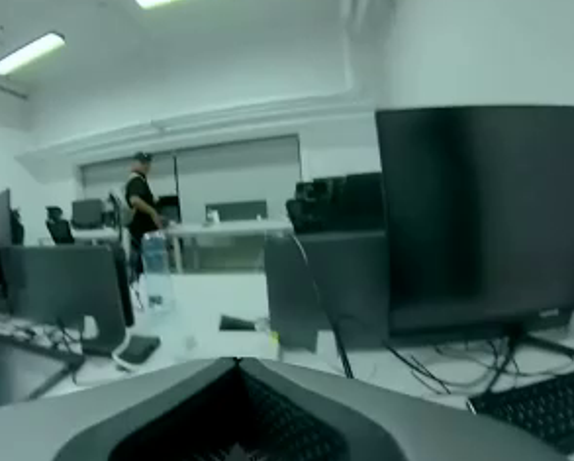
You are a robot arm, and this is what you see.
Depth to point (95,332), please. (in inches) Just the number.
26.6
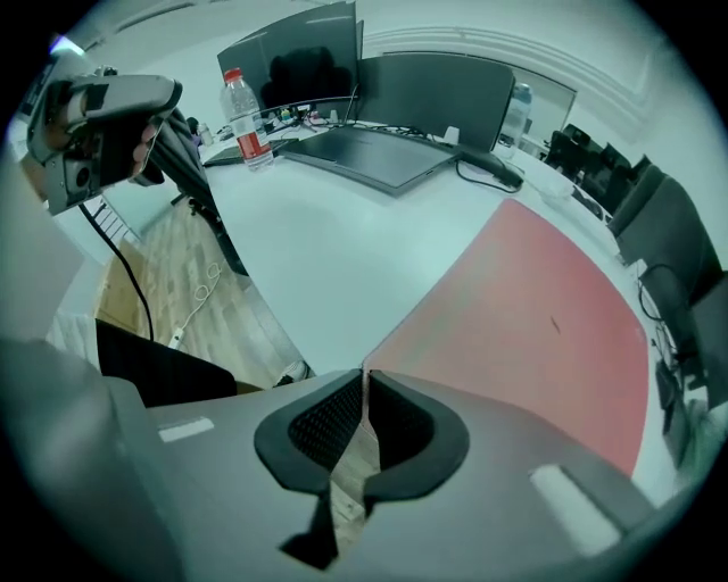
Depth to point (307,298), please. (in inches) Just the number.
5.8
